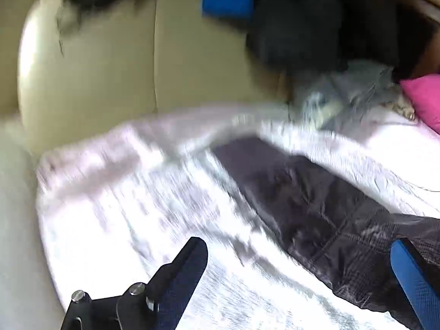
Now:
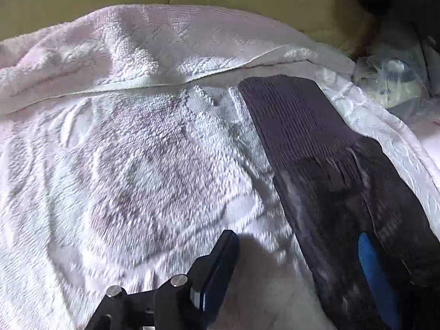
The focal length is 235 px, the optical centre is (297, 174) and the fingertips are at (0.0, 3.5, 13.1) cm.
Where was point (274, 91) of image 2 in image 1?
[231, 147]
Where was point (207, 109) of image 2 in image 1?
[197, 166]
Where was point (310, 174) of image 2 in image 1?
[255, 178]
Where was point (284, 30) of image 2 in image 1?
[227, 108]
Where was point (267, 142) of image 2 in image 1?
[232, 174]
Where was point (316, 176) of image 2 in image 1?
[258, 177]
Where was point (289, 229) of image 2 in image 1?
[253, 210]
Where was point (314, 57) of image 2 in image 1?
[252, 118]
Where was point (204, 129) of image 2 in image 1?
[199, 176]
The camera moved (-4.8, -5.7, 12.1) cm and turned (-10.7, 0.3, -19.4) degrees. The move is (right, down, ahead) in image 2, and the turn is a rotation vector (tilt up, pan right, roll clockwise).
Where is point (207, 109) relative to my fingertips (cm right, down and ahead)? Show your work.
Same point in image 1: (197, 166)
Lens distortion: too large to triangulate
Depth ≈ 14.3 cm
Right of the camera ≈ -5.9 cm
Down from the camera ≈ -4.3 cm
From the fingertips = (right, down, depth) − fingertips = (-5.9, -4.3, 14.3) − (0.0, 3.5, 13.1) = (-5.9, -7.8, 1.2) cm
Between the fingers? no
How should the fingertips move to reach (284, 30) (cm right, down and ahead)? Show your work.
Same point in image 1: (227, 108)
Lens distortion: too large to triangulate
Depth ≈ 20.0 cm
Right of the camera ≈ -1.3 cm
Down from the camera ≈ -14.1 cm
From the fingertips = (right, down, depth) − fingertips = (-1.3, -14.1, 20.0) − (0.0, 3.5, 13.1) = (-1.3, -17.6, 6.9) cm
Between the fingers? no
